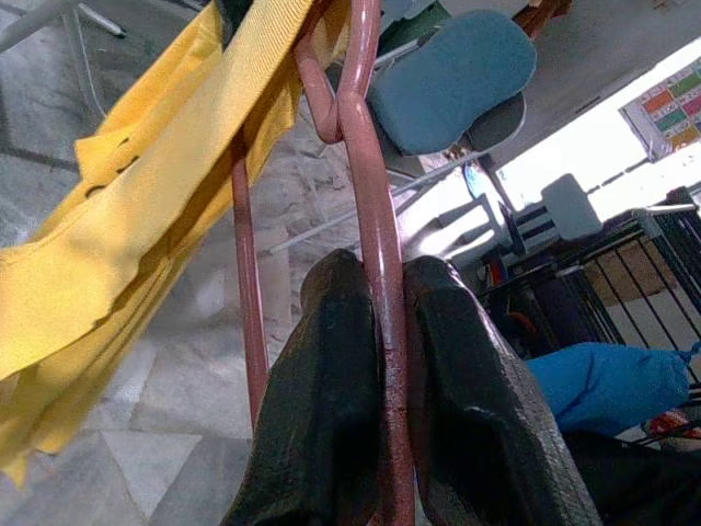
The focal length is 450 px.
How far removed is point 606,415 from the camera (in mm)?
867

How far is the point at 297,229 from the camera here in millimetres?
1417

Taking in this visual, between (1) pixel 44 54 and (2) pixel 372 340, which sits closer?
(2) pixel 372 340

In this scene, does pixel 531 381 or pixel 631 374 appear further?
pixel 631 374

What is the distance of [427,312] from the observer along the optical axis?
0.068m

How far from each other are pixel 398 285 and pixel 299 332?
0.022 metres

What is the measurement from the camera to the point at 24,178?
0.904 m

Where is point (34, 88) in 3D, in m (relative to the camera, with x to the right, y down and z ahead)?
(-0.717, -0.387, 1.010)

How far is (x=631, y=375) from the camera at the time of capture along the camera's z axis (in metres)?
0.838

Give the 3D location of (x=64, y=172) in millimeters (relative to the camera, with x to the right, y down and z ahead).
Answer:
(-623, -187, 967)

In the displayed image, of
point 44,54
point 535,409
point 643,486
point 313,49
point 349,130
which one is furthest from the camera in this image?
point 44,54

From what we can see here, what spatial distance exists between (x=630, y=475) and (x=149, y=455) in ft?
2.911

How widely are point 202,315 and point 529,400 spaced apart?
1051mm

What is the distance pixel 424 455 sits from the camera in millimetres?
65

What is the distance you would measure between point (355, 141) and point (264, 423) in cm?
5.8

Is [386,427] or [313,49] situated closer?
[386,427]

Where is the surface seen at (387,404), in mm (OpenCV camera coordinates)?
(6, 24, 73)

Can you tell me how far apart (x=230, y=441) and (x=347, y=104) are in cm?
98.5

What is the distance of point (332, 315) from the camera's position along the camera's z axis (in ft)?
0.222

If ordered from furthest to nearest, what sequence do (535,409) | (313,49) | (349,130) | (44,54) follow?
(44,54) > (313,49) > (349,130) > (535,409)

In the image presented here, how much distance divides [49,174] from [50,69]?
310mm

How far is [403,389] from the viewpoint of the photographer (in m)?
0.074

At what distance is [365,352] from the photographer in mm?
63
